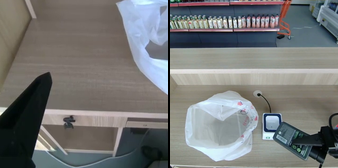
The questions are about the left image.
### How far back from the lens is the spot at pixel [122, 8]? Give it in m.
around 0.351 m

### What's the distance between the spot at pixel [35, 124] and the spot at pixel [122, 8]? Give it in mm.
around 321 mm

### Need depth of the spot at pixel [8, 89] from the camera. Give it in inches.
around 17.3 in

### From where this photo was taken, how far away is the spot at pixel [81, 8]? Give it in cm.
around 60.2 cm

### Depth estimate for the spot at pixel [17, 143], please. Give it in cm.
around 8.3 cm

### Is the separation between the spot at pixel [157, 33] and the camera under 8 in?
no

